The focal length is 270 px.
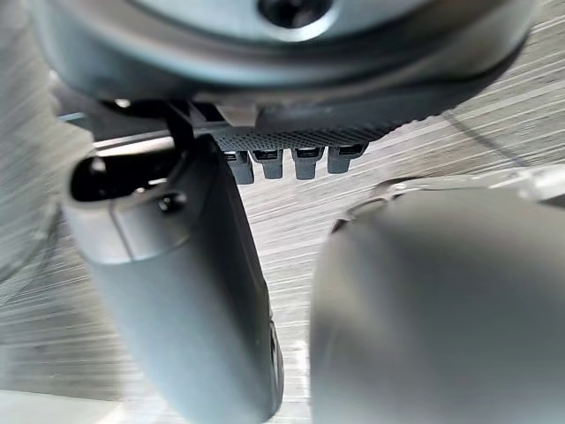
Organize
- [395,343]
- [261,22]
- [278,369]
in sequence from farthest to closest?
1. [395,343]
2. [278,369]
3. [261,22]

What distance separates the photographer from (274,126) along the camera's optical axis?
6.7 centimetres

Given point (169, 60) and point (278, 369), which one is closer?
point (169, 60)

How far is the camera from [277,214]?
0.720m

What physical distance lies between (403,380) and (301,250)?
536 millimetres

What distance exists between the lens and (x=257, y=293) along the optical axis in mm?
67

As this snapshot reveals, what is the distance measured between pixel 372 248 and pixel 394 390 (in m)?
0.114

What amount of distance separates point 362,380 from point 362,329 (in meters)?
0.033

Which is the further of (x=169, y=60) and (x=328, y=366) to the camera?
(x=328, y=366)

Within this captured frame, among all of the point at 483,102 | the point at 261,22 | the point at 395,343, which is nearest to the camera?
the point at 261,22

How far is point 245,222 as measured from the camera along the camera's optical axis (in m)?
0.072

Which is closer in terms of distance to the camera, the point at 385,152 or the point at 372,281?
the point at 372,281

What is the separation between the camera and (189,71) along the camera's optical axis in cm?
4.7

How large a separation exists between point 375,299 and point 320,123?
0.597 ft

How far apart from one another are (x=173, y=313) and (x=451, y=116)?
0.639m

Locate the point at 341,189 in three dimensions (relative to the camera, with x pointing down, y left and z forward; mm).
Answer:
(-67, -129, 646)

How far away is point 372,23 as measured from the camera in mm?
45

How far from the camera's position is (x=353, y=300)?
8.81 inches

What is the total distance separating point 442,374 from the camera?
0.160 m

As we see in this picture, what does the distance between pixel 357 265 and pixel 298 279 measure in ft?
1.607

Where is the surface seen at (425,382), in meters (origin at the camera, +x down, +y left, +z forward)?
(0.101, -0.083, 0.162)

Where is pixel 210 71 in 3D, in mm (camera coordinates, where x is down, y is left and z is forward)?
(-26, 14, 48)

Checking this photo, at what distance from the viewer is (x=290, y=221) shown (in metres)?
0.707
